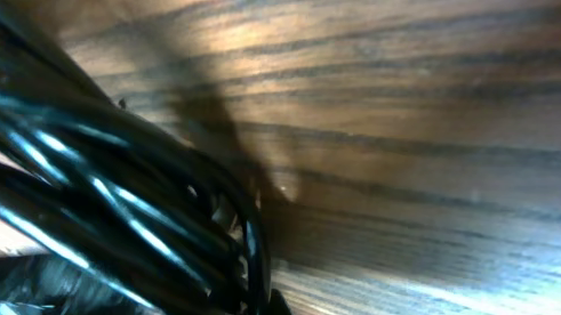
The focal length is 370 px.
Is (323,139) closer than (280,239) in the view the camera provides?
Yes

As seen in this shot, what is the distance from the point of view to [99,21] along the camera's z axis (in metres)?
0.071

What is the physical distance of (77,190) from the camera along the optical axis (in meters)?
0.063

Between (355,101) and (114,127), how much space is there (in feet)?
0.129

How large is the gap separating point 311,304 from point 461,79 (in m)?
0.081

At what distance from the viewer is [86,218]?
6.4 cm

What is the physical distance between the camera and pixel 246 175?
8.0 centimetres

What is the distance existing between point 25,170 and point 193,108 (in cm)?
3.2

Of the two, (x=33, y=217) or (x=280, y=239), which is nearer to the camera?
(x=33, y=217)

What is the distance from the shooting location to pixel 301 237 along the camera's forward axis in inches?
3.31

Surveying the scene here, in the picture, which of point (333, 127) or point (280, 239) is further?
point (280, 239)

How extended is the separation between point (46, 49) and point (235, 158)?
0.040 meters

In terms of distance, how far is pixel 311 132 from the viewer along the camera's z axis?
0.202ft

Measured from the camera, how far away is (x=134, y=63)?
7.4 centimetres

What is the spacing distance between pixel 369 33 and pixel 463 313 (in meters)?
0.057

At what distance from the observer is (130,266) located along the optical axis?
65 mm

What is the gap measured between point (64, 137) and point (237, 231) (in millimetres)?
40

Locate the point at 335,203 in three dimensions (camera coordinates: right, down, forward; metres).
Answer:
(0.010, 0.009, 0.070)

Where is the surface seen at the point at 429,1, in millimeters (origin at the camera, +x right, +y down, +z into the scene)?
(16, -16, 40)

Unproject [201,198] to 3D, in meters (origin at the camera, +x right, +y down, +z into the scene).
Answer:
(-0.016, 0.008, 0.074)

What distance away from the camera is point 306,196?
73mm
